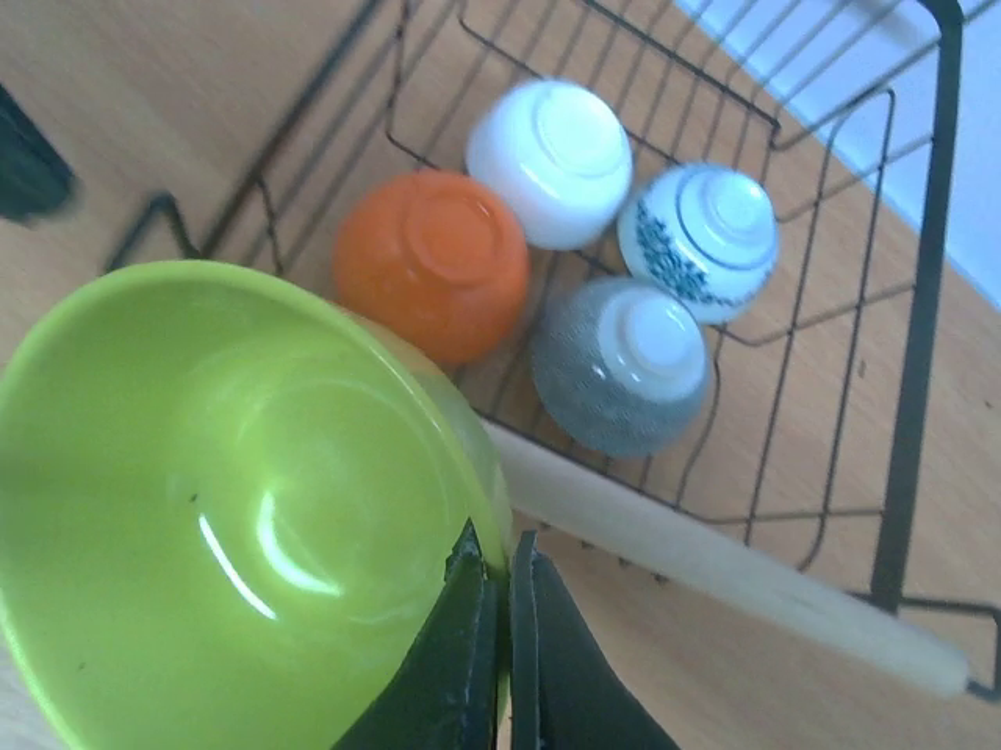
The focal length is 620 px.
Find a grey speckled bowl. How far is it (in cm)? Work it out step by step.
Pixel: (621, 364)
Edges: (569, 297), (675, 438)
Size in the image = √((675 − 569)² + (438 − 297)²) = 176 px
Real size ≈ 10.4 cm
Depth = focal length × real size / size in the image = 620 × 10.4 / 176 = 36.6 cm
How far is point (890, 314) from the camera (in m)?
0.527
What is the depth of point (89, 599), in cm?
13.5
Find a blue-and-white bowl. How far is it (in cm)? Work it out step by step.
Pixel: (699, 224)
Edges: (643, 191), (767, 279)
Size in the image = √((767 − 643)² + (279 − 191)²) = 152 px
Real size ≈ 10.1 cm
Depth = focal length × real size / size in the image = 620 × 10.1 / 152 = 41.2 cm
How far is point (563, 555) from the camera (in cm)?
37.1
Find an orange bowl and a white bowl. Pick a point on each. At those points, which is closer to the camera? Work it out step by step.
Orange bowl: pixel (434, 263), depth ≈ 31.3 cm
White bowl: pixel (551, 141), depth ≈ 36.6 cm
Compare the depths: 31.3 < 36.6
Closer to the camera: orange bowl
